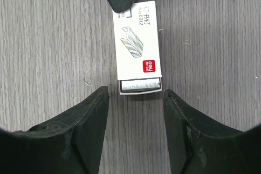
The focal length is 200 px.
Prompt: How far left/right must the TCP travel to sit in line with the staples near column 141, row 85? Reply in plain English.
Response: The side-to-side move that centers the gripper on the staples near column 141, row 85 is 0.5 centimeters to the right.

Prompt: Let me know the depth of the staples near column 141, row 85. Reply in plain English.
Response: The range from the camera to the staples near column 141, row 85 is 14.3 centimeters.

